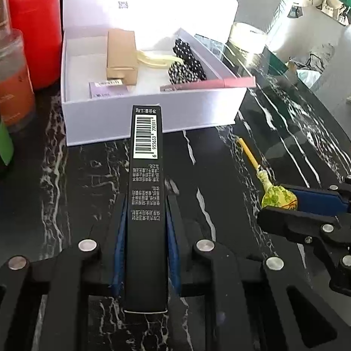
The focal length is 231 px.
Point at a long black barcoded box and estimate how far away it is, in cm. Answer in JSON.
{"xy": [147, 173], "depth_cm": 11.6}
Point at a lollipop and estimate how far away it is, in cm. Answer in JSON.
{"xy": [276, 196], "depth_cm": 13.3}
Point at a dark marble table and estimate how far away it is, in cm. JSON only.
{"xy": [76, 187], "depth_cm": 21.7}
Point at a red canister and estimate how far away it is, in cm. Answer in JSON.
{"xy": [35, 34], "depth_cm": 25.7}
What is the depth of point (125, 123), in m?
0.253
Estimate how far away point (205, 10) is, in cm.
49.7
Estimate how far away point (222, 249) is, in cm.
7.5
